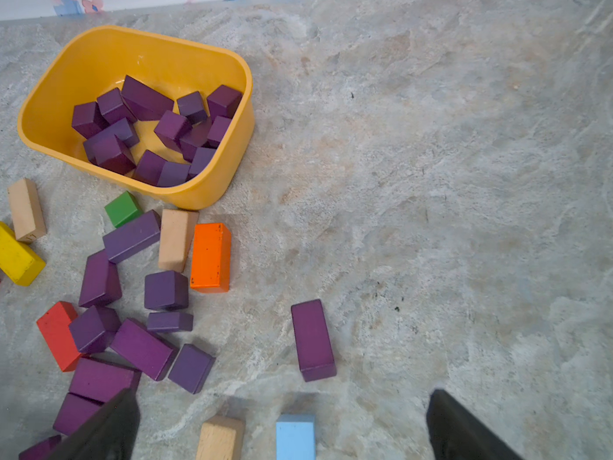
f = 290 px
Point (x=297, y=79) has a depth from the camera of 40 centimeters.
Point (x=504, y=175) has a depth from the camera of 34 centimeters.
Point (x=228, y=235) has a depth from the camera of 31 centimeters.
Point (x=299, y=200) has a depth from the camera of 34 centimeters.
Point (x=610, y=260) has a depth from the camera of 30 centimeters.
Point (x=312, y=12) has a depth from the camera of 44 centimeters.
